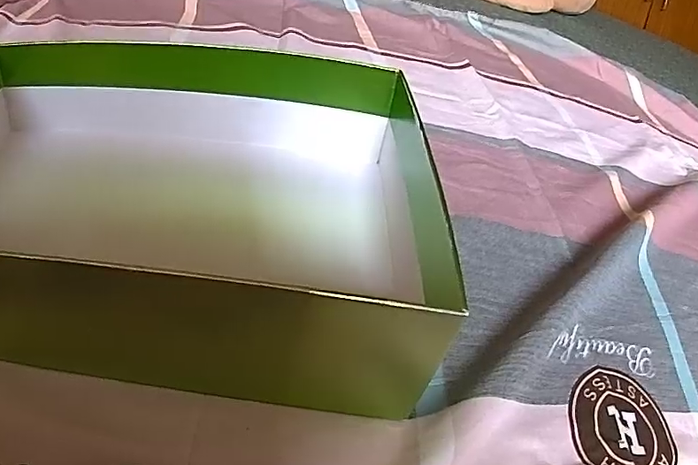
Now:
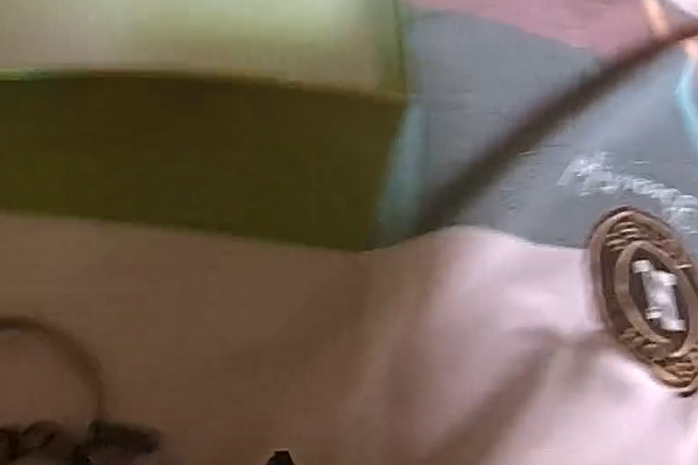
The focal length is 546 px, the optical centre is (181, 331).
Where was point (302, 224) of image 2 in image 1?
[370, 402]
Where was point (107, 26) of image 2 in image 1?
[188, 222]
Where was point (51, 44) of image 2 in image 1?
[140, 232]
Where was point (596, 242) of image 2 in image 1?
[577, 397]
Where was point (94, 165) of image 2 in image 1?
[223, 353]
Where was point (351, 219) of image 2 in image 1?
[406, 397]
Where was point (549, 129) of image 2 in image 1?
[538, 312]
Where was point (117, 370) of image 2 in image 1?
out of view
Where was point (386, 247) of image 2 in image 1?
[424, 416]
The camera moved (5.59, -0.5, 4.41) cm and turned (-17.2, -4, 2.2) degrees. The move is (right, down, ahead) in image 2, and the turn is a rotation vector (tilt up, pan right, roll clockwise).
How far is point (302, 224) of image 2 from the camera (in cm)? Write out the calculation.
Same point in image 1: (370, 402)
Lens distortion: too large to triangulate
Depth: about 16.6 cm
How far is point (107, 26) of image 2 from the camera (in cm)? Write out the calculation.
Same point in image 1: (188, 222)
Lens distortion: too large to triangulate
Depth: about 23.1 cm
